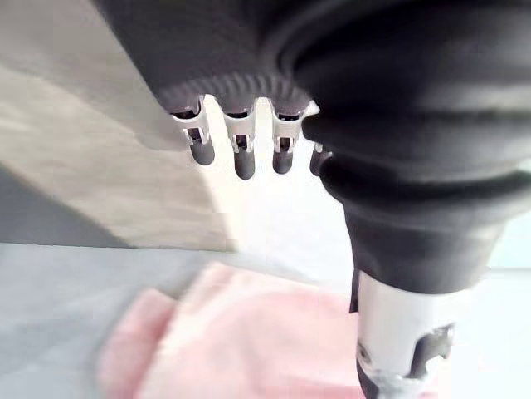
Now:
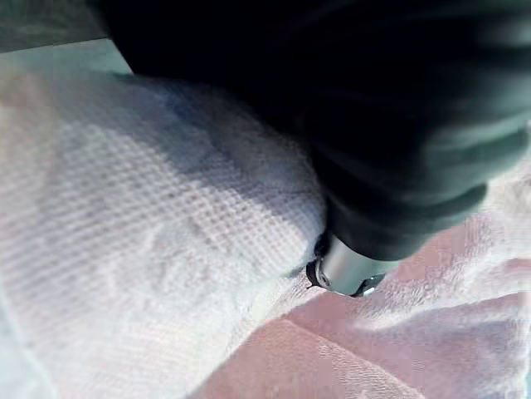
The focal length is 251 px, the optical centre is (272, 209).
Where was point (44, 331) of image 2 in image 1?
out of view
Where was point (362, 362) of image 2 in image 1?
out of view
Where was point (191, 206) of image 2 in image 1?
out of view
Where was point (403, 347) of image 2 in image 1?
out of view
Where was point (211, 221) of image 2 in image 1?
out of view
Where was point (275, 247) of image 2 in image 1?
out of view
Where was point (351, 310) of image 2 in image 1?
out of view
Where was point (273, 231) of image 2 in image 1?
out of view
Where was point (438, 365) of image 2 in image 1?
out of view
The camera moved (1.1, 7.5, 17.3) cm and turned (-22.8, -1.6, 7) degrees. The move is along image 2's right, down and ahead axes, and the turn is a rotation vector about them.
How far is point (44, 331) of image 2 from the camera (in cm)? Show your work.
Match in image 1: out of view, so can't triangulate
Estimated depth ≈ 5.5 cm
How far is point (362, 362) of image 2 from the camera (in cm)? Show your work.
Match in image 1: out of view, so can't triangulate
Estimated depth ≈ 11.9 cm
